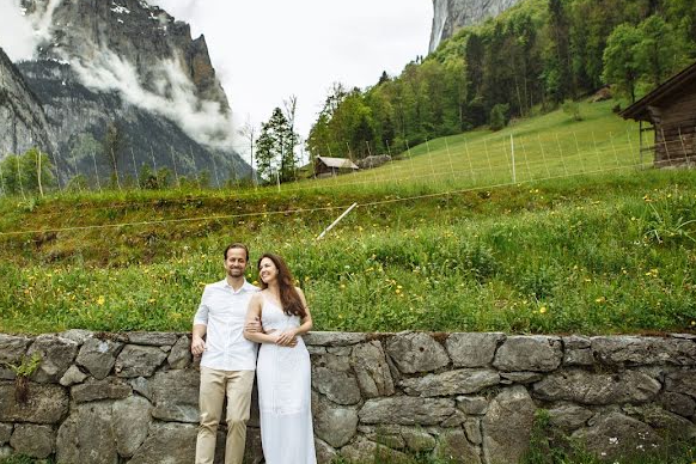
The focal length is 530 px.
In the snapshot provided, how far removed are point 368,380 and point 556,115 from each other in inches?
2609

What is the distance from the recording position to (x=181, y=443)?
5545mm

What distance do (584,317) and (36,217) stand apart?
43.1ft

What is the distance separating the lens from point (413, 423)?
5.69 m

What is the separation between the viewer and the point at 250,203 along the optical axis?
14.7 metres

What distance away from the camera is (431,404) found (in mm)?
5690

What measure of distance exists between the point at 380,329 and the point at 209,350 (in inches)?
75.7

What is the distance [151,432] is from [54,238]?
8.55m

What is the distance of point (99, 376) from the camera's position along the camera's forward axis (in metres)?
5.62

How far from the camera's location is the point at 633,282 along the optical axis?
698 centimetres

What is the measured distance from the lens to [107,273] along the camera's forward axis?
8213 mm

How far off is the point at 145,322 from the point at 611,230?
7355 mm

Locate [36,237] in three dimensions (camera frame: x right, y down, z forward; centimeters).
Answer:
(-758, 14, 1218)

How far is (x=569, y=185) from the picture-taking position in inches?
601

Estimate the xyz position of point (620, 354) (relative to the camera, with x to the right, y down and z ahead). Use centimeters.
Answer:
(267, 121, 575)

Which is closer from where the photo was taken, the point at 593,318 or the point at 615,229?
the point at 593,318

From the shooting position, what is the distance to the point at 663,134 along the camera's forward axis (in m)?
26.6

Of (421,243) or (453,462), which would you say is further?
(421,243)

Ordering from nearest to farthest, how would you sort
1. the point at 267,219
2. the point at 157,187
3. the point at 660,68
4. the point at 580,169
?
the point at 267,219 < the point at 157,187 < the point at 580,169 < the point at 660,68

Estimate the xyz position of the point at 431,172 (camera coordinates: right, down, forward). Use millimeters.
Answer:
(3740, -2779, 25386)

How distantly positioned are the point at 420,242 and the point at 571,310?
301cm

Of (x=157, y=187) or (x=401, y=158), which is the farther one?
(x=401, y=158)

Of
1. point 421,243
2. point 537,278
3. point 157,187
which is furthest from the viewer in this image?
point 157,187
